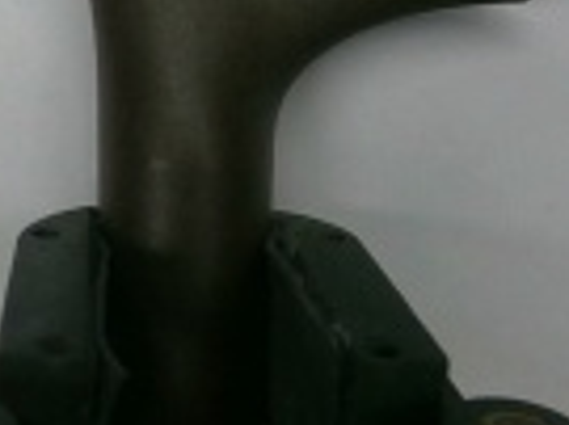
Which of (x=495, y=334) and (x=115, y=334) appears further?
(x=495, y=334)

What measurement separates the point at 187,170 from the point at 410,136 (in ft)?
0.119

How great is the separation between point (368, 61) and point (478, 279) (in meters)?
0.029

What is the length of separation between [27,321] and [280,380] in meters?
0.024

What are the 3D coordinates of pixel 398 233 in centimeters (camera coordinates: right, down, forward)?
(1.3, 0.2, 11.1)

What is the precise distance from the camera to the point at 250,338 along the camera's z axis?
8.5cm

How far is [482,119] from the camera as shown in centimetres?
11.0

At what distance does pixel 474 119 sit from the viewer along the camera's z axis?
11.0cm

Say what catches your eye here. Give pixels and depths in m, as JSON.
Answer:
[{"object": "dark brown comb", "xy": [183, 124], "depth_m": 0.081}]

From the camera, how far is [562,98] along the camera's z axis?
11.0cm

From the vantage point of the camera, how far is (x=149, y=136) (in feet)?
0.266

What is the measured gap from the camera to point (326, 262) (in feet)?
0.269

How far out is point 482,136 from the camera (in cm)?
11.0

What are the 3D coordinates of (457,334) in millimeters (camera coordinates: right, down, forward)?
(20, 14, 114)

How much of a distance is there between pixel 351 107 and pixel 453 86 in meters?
0.011

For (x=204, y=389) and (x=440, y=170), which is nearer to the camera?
(x=204, y=389)

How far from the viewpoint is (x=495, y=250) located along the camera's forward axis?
112 mm

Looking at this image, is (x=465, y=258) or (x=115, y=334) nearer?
(x=115, y=334)
